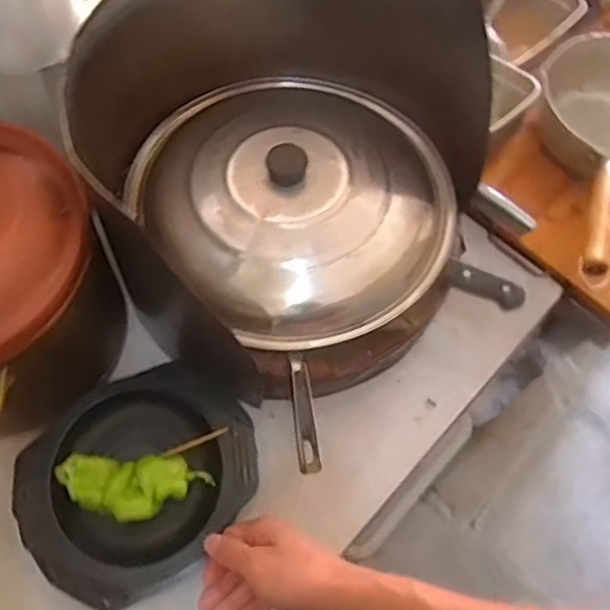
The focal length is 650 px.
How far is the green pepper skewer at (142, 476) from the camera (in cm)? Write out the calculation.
Endpoints: (58, 464), (224, 435)
Actual span ≈ 15.6 cm
Span in pixels = √((224 - 58)² + (464 - 435)²) = 169 px
Depth = focal length × actual span / span in pixels = 650 × 15.6 / 169 = 60.0 cm
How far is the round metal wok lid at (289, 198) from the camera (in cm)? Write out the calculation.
Endpoints: (126, 213), (458, 213)
Actual span ≈ 35.9 cm
Span in pixels = 458 - 126 = 332 px
Depth = focal length × actual span / span in pixels = 650 × 35.9 / 332 = 70.3 cm
